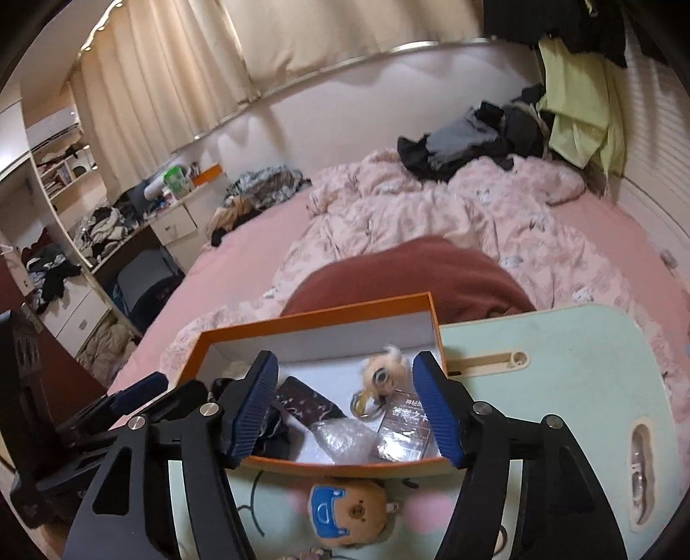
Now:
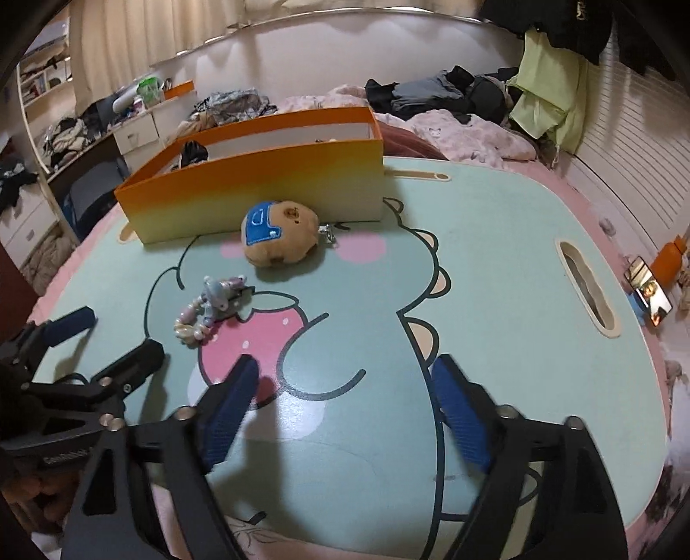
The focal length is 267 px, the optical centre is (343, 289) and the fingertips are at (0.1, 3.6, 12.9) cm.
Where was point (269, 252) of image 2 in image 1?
[341, 543]
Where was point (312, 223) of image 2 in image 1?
[379, 512]
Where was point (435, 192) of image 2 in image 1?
[514, 392]
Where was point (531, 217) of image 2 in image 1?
[610, 392]
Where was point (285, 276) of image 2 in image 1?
[358, 546]
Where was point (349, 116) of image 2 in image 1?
[405, 305]
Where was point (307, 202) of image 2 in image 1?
[372, 477]
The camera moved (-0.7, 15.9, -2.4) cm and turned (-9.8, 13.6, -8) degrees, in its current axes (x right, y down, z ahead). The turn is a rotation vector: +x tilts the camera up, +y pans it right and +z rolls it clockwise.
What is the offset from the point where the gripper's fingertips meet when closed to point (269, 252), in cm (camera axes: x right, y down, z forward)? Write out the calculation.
In image 1: (341, 543)
Lens distortion: too large to triangulate
Depth ≈ 15.2 cm
Right of the camera = (x − centre x) × depth / focal length = (269 − 343) × 15.2 / 267 = -4.2 cm
Down from the camera = (y − centre y) × depth / focal length = (252 − 289) × 15.2 / 267 = -2.1 cm
From the fingertips = (right, down, depth) − fingertips = (-4.2, -2.1, 15.2) − (0.1, 3.6, 12.9) = (-4.3, -5.7, 2.3) cm
Between the fingers? no
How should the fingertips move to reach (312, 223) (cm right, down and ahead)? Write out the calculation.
In image 1: (379, 512)
Lens distortion: too large to triangulate
Depth ≈ 16.6 cm
Right of the camera = (x − centre x) × depth / focal length = (312 − 343) × 16.6 / 267 = -1.9 cm
Down from the camera = (y − centre y) × depth / focal length = (223 − 289) × 16.6 / 267 = -4.1 cm
From the fingertips = (right, down, depth) − fingertips = (-1.9, -4.1, 16.6) − (0.1, 3.6, 12.9) = (-2.0, -7.7, 3.7) cm
Between the fingers? no
